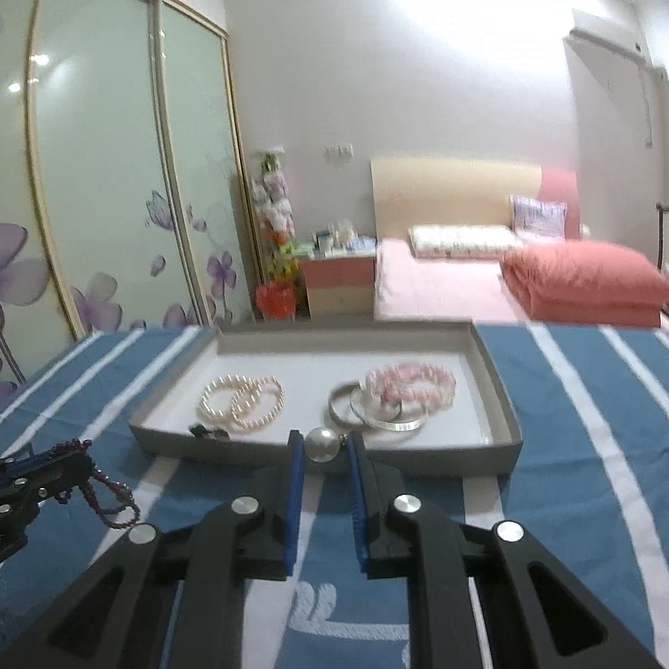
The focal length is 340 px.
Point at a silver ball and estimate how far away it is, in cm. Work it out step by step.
Position in the image: (322, 442)
Endpoints: (322, 427), (322, 462)
Apparent size = 462 - 427 = 35 px
Actual size ≈ 1.3 cm
Depth = focal length · actual size / apparent size = 340 · 1.3 / 35 = 12.6 cm
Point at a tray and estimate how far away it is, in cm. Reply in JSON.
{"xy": [322, 360], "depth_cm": 39.0}
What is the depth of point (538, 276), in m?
0.984
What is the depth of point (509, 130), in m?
1.609
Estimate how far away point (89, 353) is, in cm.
50.4
